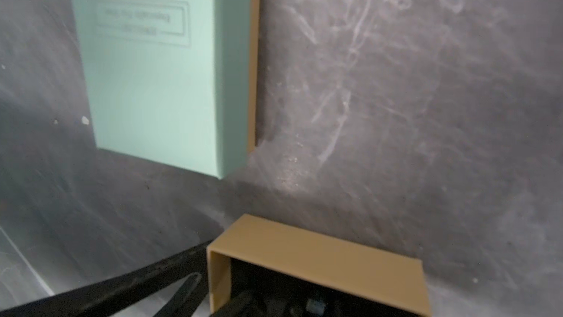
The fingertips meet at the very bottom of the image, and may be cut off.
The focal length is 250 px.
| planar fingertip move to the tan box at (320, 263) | 3mm to the right, then 21mm up |
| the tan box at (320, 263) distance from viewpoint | 90mm |
